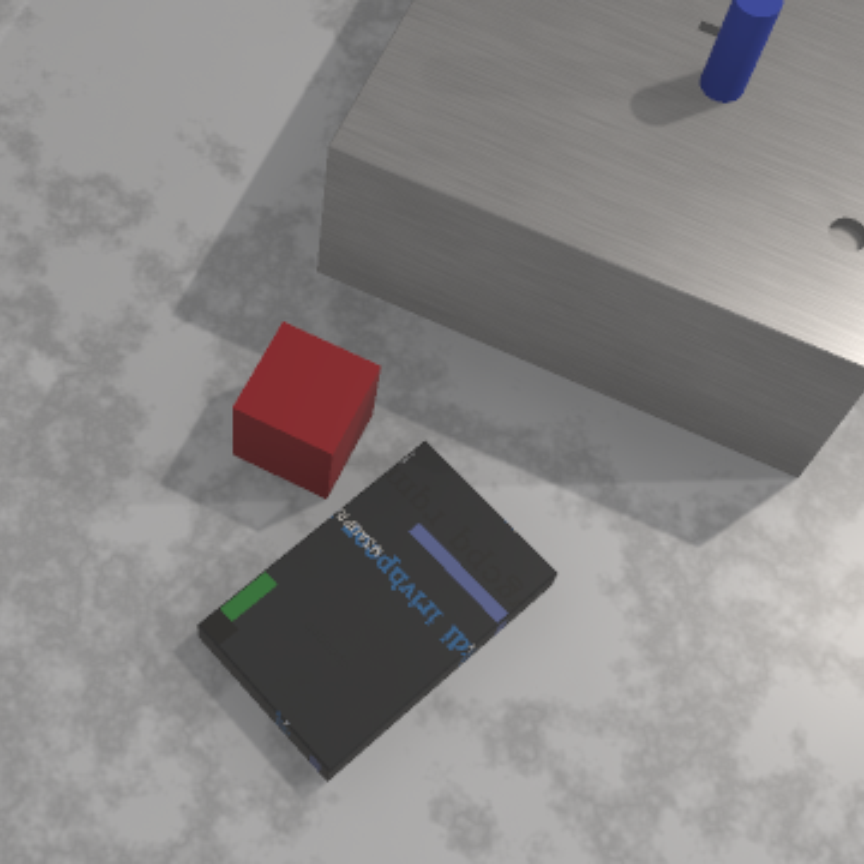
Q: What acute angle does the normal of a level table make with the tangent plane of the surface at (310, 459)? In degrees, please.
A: Approximately 1 deg
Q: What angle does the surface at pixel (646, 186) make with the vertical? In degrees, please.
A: Approximately 90 deg
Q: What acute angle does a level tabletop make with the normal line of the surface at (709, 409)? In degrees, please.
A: Approximately 0 deg
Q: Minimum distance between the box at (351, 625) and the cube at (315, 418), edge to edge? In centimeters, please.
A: Approximately 0.9 centimetres
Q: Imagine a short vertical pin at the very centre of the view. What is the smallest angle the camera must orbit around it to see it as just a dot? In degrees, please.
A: Approximately 27 deg
